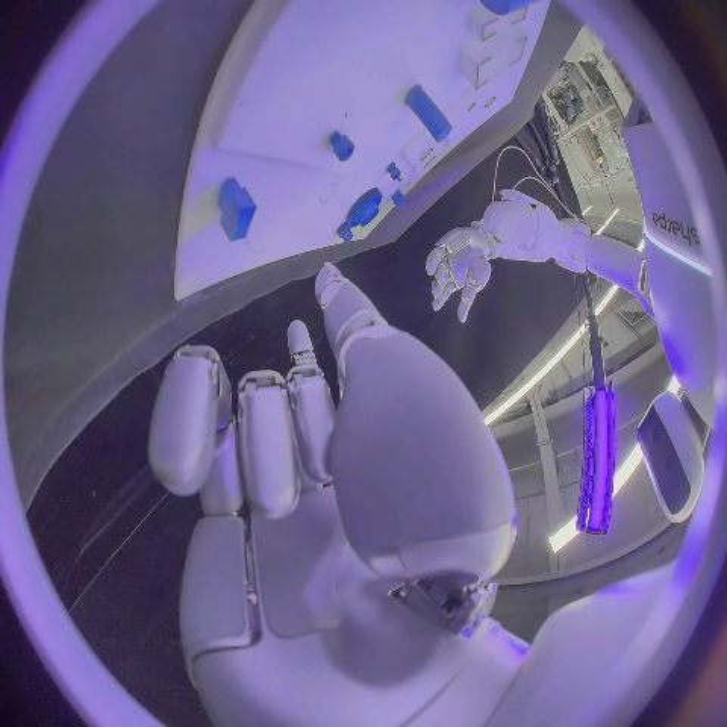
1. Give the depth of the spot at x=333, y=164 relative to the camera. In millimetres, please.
130 millimetres
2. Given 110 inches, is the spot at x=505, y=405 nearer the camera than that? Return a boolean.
true
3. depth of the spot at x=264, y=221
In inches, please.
5.9 inches
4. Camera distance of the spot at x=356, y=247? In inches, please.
18.4 inches
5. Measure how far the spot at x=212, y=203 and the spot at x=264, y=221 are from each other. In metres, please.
0.060 metres
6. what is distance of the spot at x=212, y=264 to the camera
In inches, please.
5.4 inches
